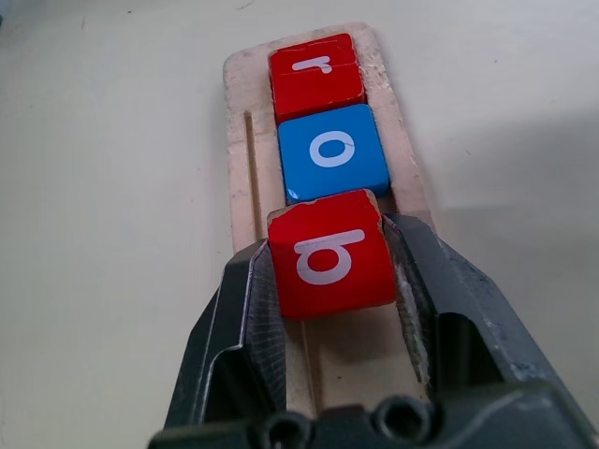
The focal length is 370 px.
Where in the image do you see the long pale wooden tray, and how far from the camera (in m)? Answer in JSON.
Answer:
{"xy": [246, 139], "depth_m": 0.123}

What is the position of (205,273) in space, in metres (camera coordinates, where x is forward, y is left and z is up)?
(0.110, 0.027, -0.015)

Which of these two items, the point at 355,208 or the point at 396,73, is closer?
the point at 355,208

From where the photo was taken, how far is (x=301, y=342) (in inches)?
3.85

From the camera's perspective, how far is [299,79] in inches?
4.89

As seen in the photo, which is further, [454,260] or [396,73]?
[396,73]

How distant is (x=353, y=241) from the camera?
0.305ft

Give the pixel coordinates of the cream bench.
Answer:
[112,187]

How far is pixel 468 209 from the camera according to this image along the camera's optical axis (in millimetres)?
106

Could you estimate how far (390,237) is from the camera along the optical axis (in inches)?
3.49

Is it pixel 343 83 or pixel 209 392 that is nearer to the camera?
pixel 209 392

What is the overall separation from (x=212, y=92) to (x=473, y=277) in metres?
0.11

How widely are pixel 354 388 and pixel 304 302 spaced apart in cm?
2.5

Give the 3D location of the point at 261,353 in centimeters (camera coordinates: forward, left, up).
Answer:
(6.8, 0.6, -2.4)

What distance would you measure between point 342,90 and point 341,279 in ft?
0.21

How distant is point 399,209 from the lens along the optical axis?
10.6cm

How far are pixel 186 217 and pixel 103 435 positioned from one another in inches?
2.49

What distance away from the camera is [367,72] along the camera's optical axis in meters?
0.13

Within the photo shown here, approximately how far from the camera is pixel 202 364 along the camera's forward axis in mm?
61
